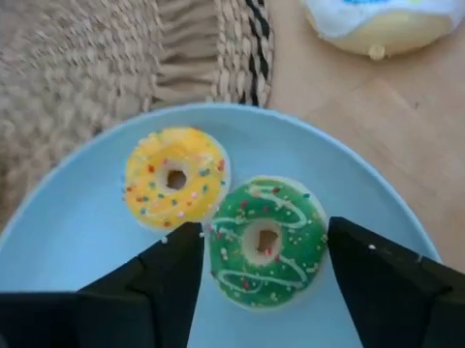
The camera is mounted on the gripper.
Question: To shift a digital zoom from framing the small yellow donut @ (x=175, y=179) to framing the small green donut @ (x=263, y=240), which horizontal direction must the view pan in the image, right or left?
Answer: Right

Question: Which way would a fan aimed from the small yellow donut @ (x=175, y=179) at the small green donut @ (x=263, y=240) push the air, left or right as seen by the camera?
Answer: Right

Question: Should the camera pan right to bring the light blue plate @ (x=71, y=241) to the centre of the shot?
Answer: No

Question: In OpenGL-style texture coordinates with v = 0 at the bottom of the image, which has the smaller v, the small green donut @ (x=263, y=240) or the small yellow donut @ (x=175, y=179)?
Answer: The small green donut

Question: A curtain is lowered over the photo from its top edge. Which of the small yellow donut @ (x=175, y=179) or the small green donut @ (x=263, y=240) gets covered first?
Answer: The small yellow donut

